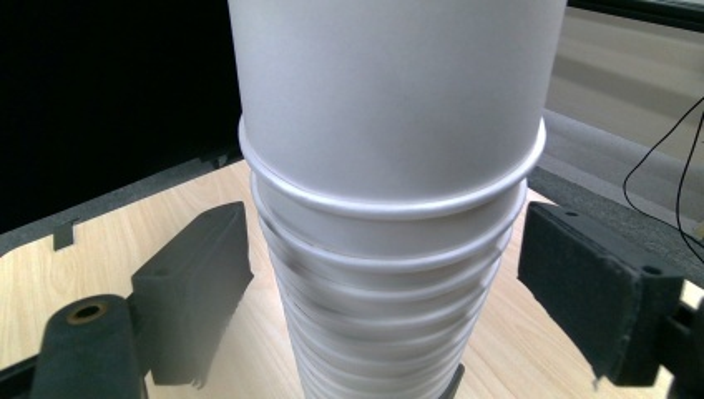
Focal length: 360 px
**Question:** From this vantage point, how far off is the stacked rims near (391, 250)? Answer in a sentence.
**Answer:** It's 70 mm away.

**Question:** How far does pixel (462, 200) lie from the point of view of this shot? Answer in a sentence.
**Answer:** Its depth is about 64 mm.

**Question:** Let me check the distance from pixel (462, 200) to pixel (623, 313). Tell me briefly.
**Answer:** Roughly 39 mm in a straight line.

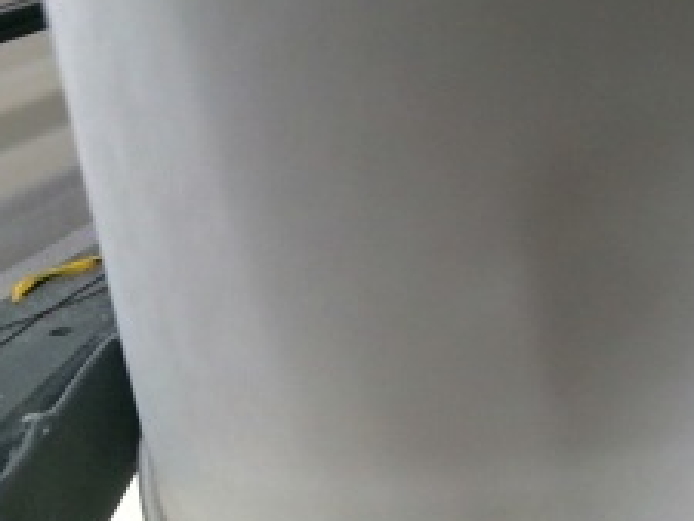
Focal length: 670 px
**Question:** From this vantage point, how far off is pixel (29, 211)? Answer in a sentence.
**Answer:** It's 1816 mm away.

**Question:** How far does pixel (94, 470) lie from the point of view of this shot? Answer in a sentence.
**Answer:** Its depth is about 79 mm.

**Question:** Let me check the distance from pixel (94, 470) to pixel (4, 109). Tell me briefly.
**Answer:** Roughly 1544 mm in a straight line.

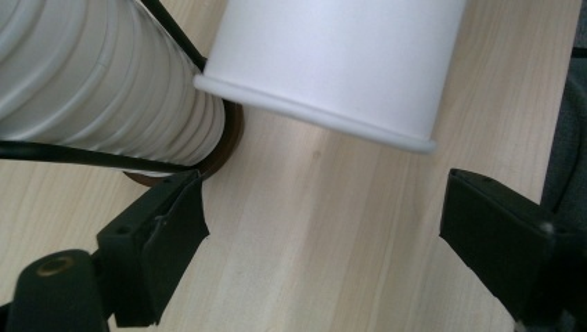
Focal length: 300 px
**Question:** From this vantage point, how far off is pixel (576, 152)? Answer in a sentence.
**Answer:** It's 265 mm away.

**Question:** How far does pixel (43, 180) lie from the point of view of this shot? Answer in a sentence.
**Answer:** Its depth is about 240 mm.

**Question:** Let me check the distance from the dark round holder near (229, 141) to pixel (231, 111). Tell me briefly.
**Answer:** Roughly 23 mm in a straight line.

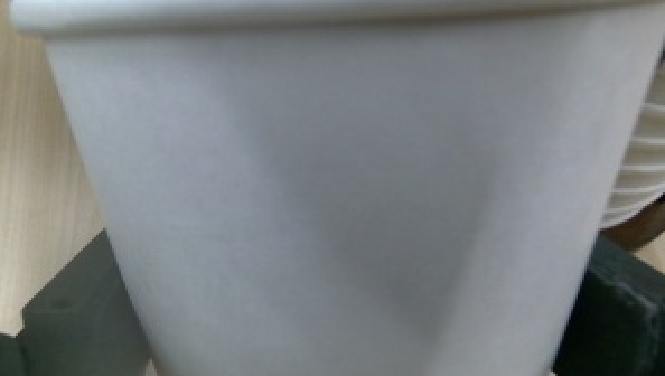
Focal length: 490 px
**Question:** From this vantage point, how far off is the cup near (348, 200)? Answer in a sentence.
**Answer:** It's 51 mm away.

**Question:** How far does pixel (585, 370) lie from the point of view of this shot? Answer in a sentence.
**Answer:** Its depth is about 77 mm.

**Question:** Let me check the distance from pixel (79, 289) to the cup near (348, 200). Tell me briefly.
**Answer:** Roughly 42 mm in a straight line.

